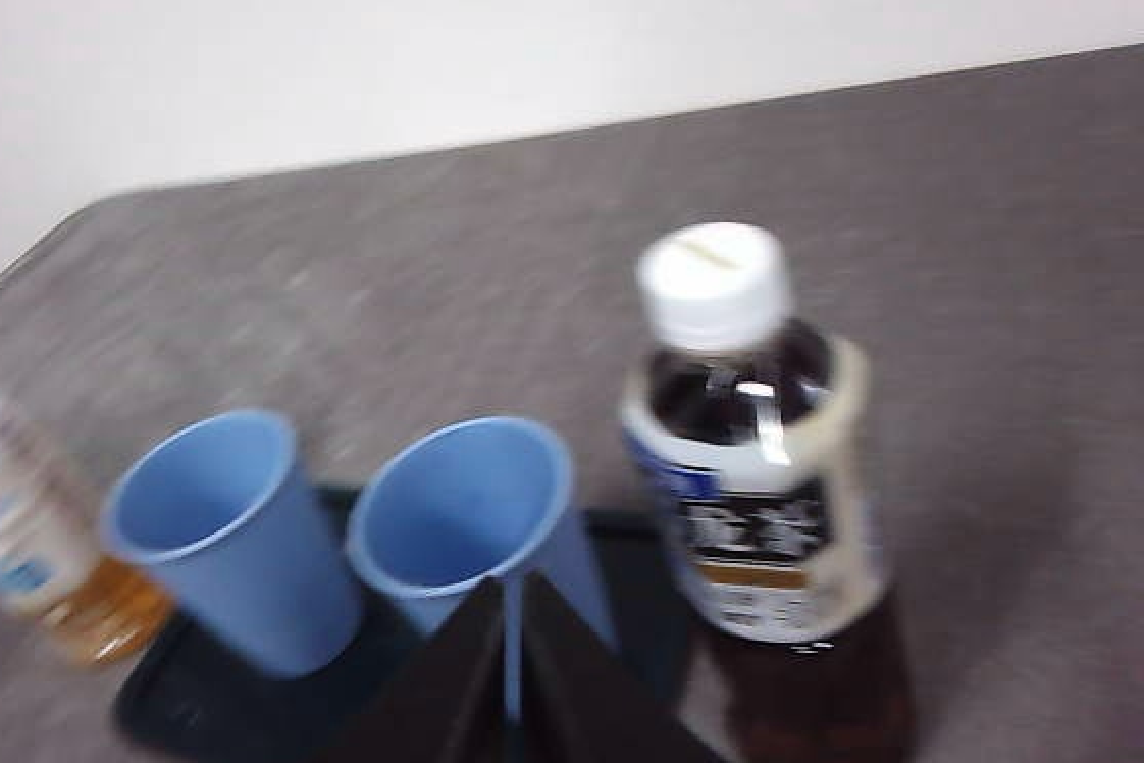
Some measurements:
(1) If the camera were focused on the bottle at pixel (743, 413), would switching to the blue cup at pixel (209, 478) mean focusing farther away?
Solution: yes
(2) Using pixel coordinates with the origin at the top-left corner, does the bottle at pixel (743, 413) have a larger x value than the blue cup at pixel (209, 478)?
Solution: yes
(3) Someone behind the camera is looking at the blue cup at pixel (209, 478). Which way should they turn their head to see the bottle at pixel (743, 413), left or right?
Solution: right
